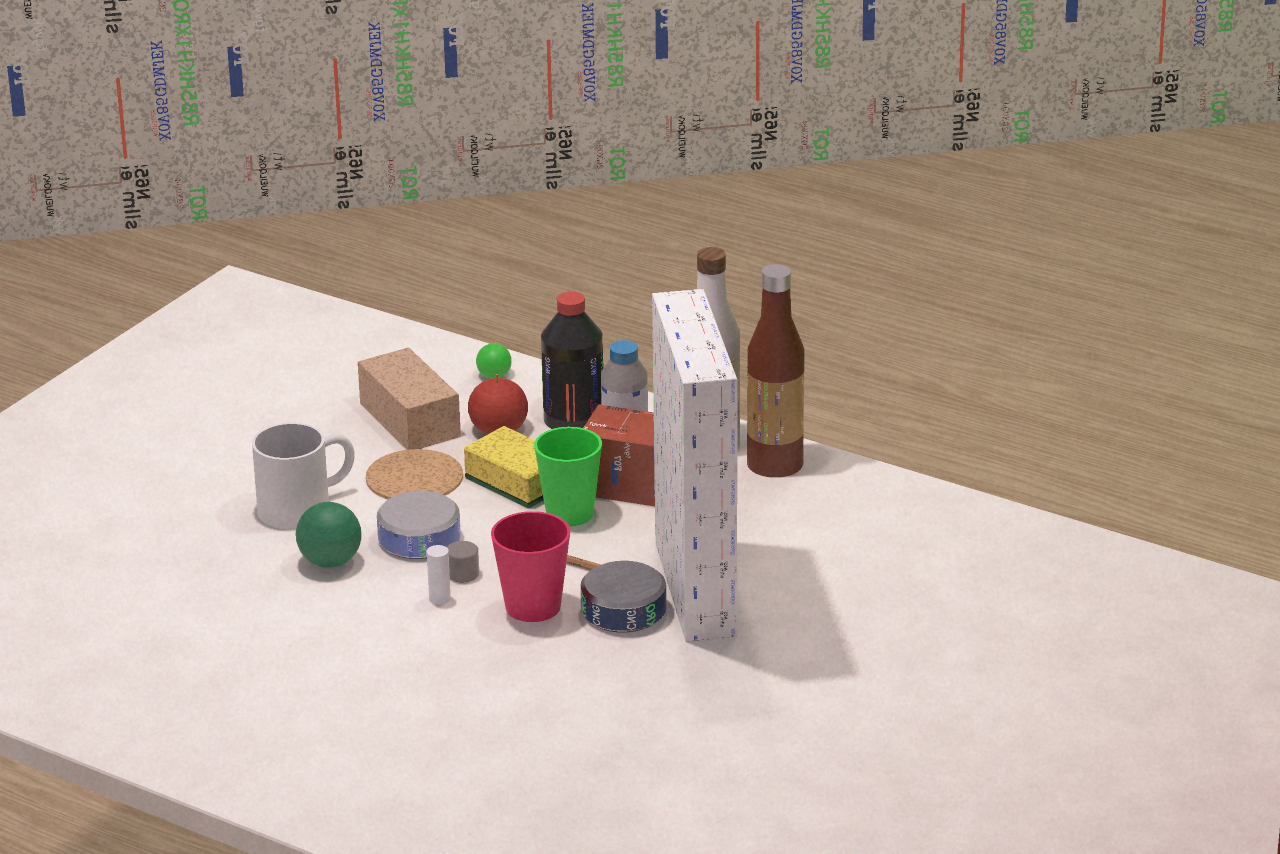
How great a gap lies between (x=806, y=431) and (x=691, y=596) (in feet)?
7.088

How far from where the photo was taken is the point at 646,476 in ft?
11.928

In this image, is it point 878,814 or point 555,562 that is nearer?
point 878,814

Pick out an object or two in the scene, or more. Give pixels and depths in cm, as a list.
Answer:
- can (623,596): 344.1 cm
- bottle (775,382): 364.0 cm

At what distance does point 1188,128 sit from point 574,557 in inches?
125.97

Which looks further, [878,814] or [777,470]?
[777,470]

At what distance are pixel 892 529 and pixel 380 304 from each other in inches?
96.56

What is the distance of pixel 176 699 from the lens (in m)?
3.360

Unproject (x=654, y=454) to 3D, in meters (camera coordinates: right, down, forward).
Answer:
(0.015, 0.028, 3.532)

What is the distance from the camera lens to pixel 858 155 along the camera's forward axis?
20.954 ft

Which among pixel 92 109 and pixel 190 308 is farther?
pixel 92 109

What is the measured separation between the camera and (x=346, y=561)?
11.630 feet

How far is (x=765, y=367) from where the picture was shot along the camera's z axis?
3634mm

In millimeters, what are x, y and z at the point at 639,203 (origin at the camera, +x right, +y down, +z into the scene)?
(-1, -399, 6251)

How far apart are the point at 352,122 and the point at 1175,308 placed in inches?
58.06

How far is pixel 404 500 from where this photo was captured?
360.2cm

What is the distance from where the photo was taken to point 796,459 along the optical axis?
369.9 centimetres

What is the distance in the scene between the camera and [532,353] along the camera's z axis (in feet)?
18.970
